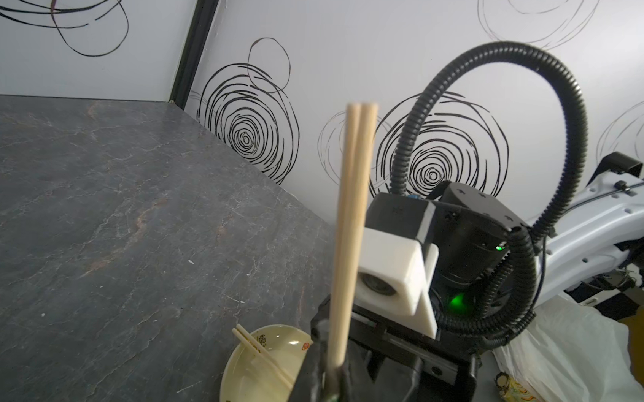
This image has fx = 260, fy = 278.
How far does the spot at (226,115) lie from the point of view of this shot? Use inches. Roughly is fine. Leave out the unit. 28
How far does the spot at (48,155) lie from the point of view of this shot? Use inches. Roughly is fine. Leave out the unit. 15
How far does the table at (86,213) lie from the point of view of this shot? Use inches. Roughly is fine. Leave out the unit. 13
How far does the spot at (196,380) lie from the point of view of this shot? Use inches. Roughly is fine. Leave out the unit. 10
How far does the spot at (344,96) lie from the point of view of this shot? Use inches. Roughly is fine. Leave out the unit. 24
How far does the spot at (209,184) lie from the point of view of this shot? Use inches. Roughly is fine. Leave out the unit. 20
